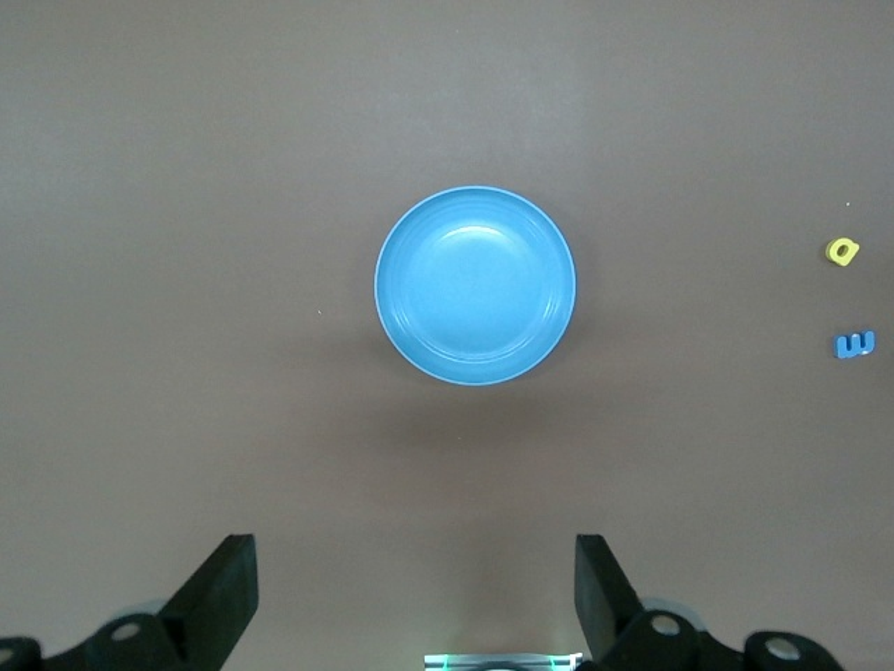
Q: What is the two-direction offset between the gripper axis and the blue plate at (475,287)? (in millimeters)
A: The alignment correction needed for the blue plate at (475,287) in the tool frame is 34mm to the right and 83mm up.
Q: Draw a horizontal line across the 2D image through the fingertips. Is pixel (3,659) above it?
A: No.
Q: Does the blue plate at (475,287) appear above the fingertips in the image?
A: Yes.
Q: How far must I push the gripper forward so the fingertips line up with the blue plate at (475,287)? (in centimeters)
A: Looks like 39.5cm.
